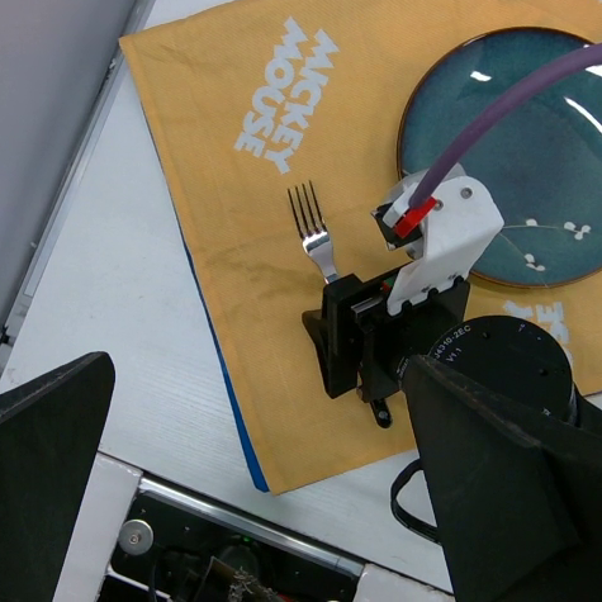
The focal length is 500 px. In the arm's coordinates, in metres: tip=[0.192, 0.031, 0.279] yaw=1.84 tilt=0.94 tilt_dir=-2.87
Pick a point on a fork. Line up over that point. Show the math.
Fork: pixel (311, 227)
Going straight down, the gripper lands at: (275, 345)
Error right in the image ≈ 0.031 m
Error up in the image ≈ 0.099 m
Image right, in the arm's axes = (cos(yaw), sin(yaw)) = (cos(1.84), sin(1.84)) = (-0.266, 0.964)
Image up, in the arm's axes = (-sin(yaw), cos(yaw)) = (-0.964, -0.266)
Move = error right × image right + error up × image up = 0.031 × (-0.266, 0.964) + 0.099 × (-0.964, -0.266) = (-0.104, 0.004) m
Goal = tip + move = (0.192, 0.031) + (-0.104, 0.004) = (0.088, 0.035) m
Length of the move = √((-0.104)² + 0.004²) = 0.104 m
Lined up before the move (within 0.02 m)? 0.104 ≥ 0.02, so no
